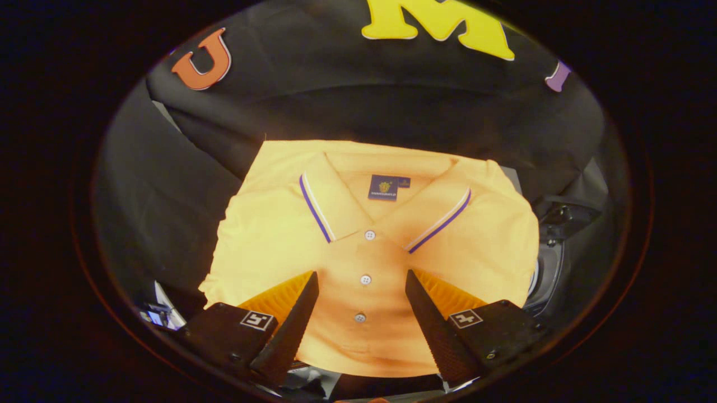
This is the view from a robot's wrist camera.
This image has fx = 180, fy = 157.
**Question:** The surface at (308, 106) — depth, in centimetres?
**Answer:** 45.6 cm

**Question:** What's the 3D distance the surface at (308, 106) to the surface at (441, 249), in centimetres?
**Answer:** 55.5 cm

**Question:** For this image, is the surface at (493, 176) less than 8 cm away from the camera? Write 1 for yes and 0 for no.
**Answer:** 0

